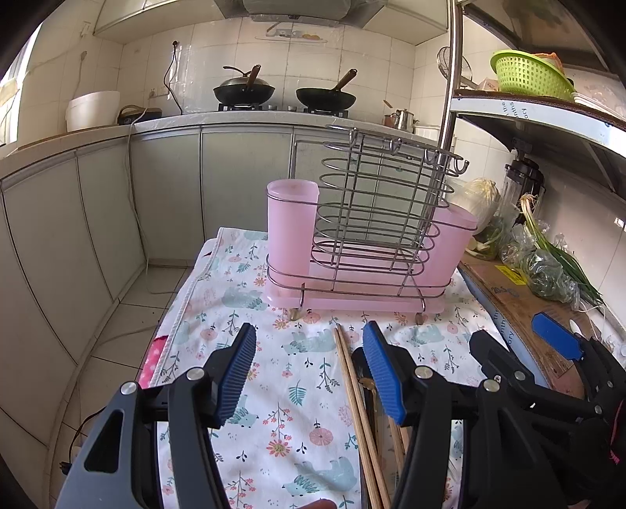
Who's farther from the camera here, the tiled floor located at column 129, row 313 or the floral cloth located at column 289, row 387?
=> It would be the tiled floor.
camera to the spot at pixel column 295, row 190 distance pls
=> 255 mm from the camera.
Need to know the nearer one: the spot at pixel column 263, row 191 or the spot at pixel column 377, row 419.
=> Should be the spot at pixel column 377, row 419.
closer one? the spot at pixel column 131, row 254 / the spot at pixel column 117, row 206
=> The spot at pixel column 117, row 206 sits closer.
